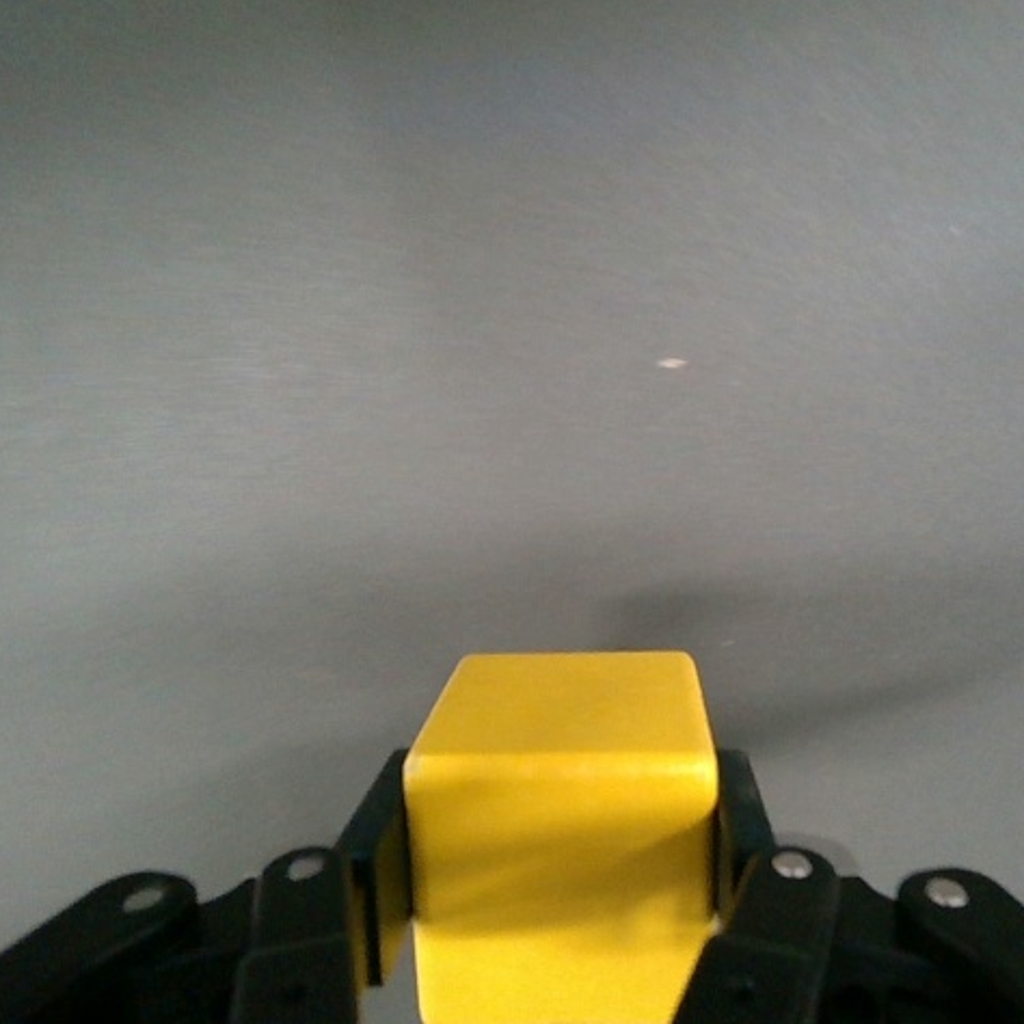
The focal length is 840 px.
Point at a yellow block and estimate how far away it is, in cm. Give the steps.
Location: (560, 770)
Edge pixels: (411, 838), (711, 838)
Size in the image = 711 - 411 = 300 px
True size ≈ 4.7 cm
Distance from the camera = focal length * true size / size in the image = 840 * 4.7 / 300 = 13.2 cm
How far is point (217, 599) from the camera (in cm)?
21.5
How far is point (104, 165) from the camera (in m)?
0.197
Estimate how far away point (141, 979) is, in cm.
10.2
